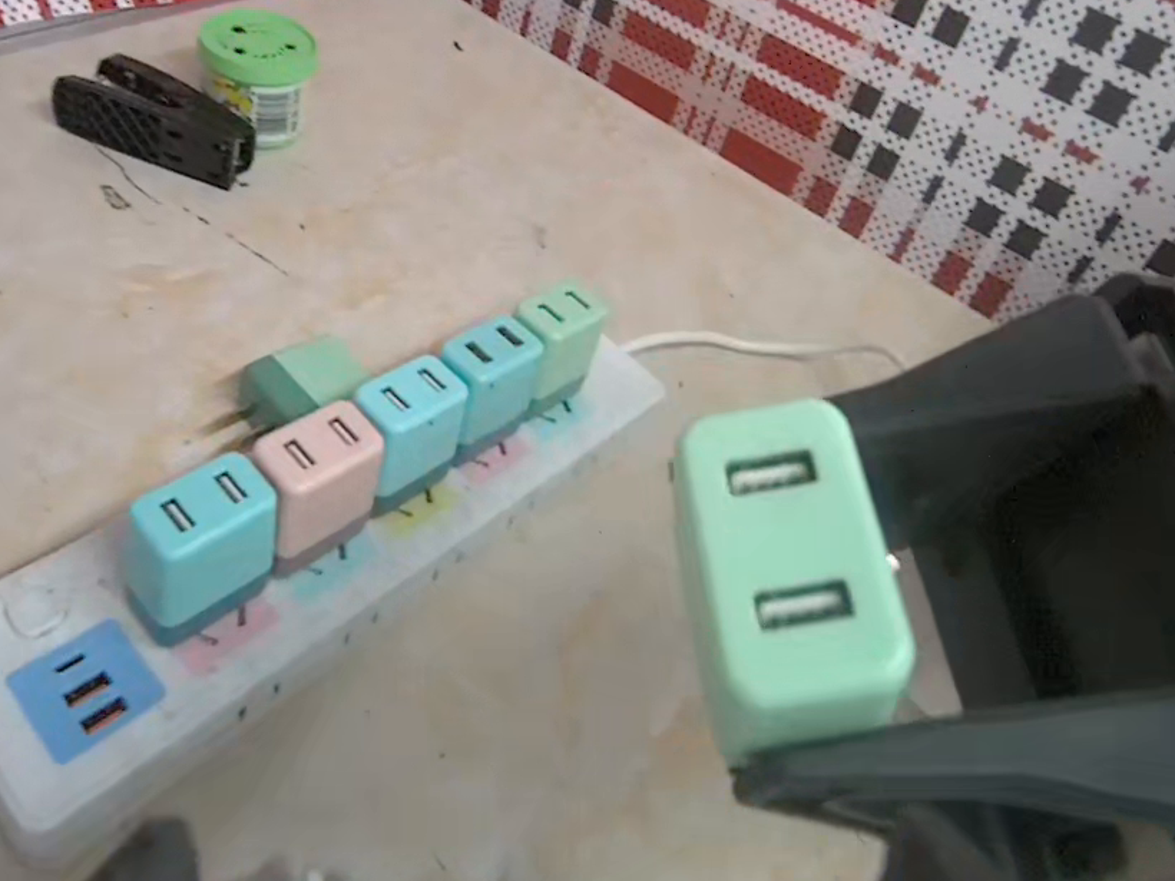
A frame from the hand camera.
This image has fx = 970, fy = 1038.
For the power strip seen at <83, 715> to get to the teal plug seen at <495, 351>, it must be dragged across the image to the right.
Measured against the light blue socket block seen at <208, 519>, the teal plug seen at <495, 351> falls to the right in the image.
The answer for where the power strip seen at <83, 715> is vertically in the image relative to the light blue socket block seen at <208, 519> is down.
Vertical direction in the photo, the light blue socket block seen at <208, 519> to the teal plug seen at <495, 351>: up.
